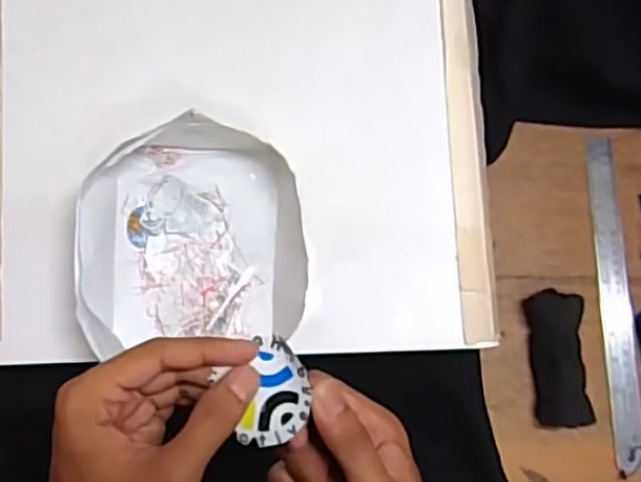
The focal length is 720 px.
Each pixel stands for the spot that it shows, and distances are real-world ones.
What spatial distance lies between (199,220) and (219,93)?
0.359ft

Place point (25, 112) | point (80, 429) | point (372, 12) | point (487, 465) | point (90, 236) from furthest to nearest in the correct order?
point (487, 465)
point (372, 12)
point (25, 112)
point (90, 236)
point (80, 429)

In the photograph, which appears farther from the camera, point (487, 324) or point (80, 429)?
point (487, 324)

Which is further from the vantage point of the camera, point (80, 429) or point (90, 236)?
point (90, 236)

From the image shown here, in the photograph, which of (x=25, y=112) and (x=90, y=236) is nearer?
(x=90, y=236)

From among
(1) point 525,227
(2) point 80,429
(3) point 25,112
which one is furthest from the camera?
(1) point 525,227

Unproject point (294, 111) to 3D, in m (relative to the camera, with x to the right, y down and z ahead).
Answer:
(-0.023, -0.103, 0.583)

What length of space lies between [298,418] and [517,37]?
51.0 cm

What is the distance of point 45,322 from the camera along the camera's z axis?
51.5cm

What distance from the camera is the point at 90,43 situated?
0.56 m

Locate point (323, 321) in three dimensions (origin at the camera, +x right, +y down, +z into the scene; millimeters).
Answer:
(0, 60, 535)

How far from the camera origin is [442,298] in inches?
22.22

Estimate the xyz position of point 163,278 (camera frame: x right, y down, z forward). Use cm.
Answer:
(-11.9, 2.8, 52.9)

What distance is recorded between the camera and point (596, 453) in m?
0.72

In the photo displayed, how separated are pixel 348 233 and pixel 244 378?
0.23m

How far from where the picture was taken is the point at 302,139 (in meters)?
0.58

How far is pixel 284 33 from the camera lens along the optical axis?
59.2 cm

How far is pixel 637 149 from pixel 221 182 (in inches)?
18.27

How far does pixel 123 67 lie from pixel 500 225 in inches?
16.14

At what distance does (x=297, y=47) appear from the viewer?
0.59 m

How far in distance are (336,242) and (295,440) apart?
0.739 feet

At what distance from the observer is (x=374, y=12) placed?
599mm

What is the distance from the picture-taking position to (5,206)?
0.53 meters
